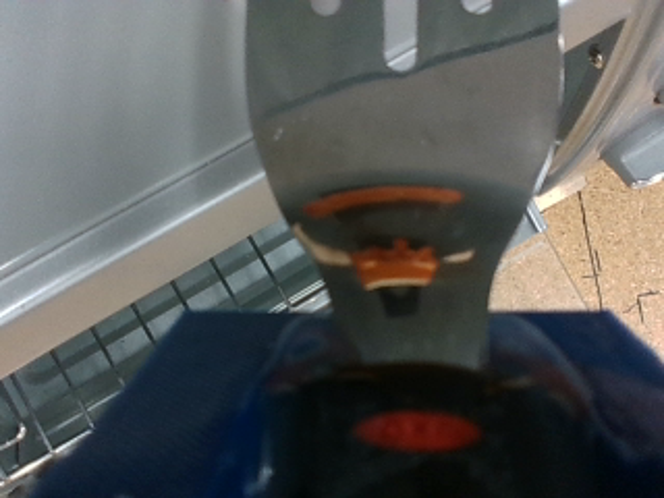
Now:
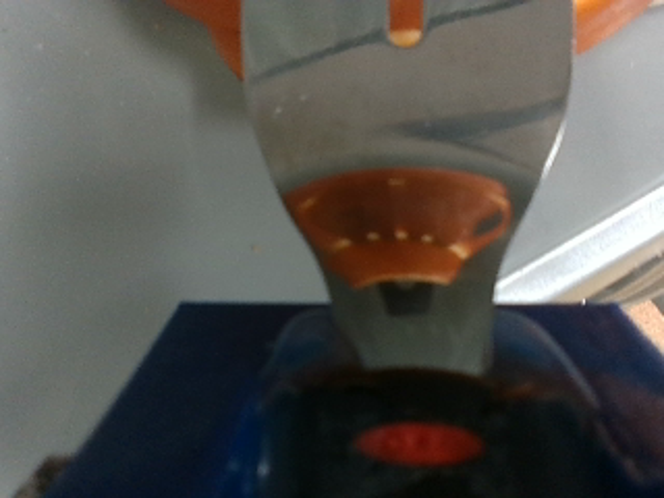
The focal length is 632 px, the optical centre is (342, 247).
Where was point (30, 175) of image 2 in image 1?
out of view
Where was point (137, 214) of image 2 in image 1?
out of view
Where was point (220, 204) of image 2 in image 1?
out of view
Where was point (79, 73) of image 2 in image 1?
out of view
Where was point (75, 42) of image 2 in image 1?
out of view
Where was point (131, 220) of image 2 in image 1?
out of view
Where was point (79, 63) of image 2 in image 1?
out of view
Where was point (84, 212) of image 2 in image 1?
out of view
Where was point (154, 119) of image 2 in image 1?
out of view
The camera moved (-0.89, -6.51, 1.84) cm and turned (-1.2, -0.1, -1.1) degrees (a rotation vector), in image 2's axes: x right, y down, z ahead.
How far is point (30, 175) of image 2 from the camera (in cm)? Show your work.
In image 1: out of view, so can't triangulate
Estimated depth ≈ 13.6 cm
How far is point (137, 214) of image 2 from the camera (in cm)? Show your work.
In image 1: out of view, so can't triangulate
Estimated depth ≈ 13.5 cm
